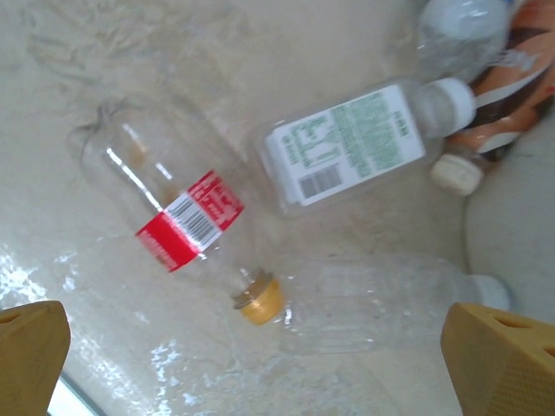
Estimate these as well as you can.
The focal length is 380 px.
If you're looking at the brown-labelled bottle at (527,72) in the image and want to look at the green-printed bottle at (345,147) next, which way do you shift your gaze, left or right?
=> left
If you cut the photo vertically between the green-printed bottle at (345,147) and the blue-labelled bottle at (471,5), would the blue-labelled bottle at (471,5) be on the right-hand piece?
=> yes
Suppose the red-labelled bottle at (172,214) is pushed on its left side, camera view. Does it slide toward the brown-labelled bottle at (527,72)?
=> yes
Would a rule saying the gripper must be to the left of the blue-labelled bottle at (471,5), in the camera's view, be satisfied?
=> yes
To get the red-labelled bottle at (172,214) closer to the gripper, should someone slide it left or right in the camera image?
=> right
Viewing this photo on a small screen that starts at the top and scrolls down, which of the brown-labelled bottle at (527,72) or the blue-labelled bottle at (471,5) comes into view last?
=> the brown-labelled bottle
